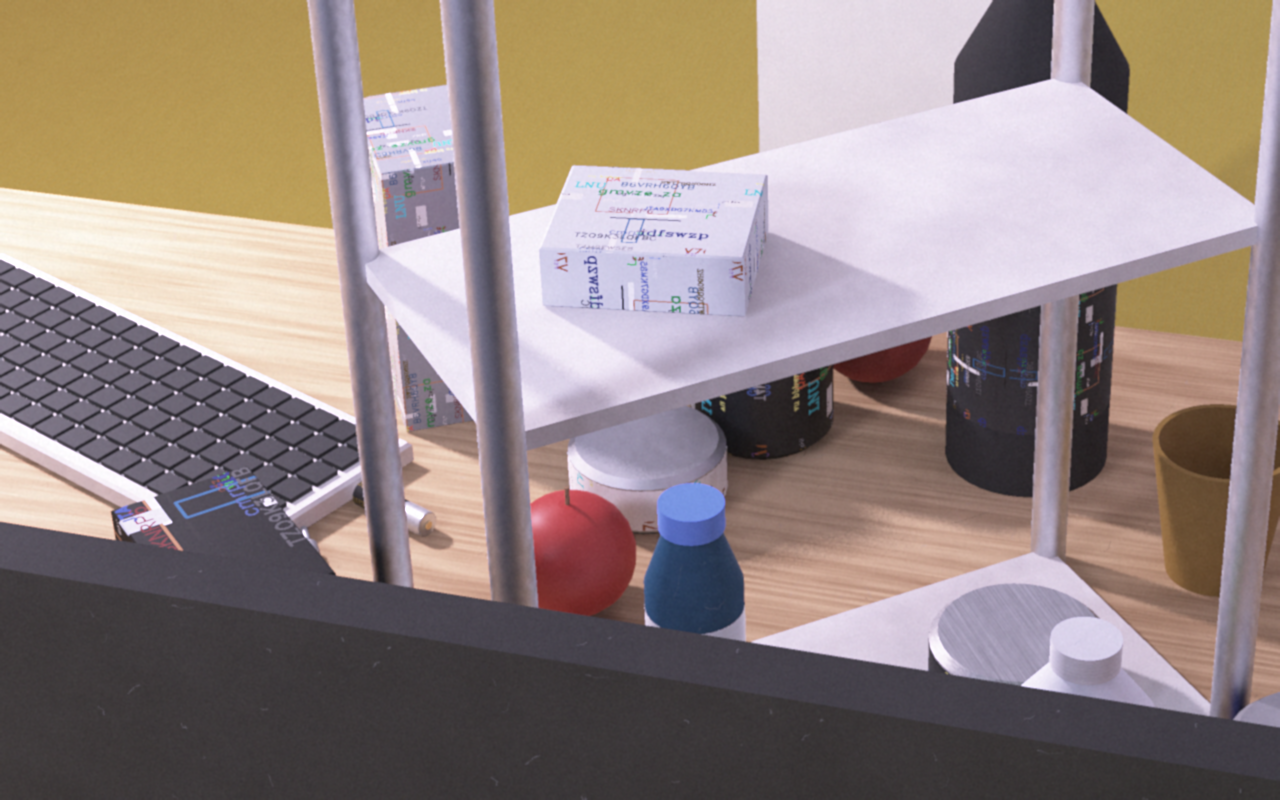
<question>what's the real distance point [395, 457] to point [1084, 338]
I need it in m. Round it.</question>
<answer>0.4 m or so.</answer>
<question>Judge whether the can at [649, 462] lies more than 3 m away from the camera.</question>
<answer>no</answer>
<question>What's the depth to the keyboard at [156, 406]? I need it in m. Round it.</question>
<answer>Maybe 1.6 m.</answer>
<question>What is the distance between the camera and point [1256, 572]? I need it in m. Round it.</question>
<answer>About 1.3 m from the camera.</answer>
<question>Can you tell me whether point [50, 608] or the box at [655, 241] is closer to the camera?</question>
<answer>That would be point [50, 608].</answer>
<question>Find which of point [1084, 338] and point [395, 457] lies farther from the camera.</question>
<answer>Probably point [1084, 338].</answer>
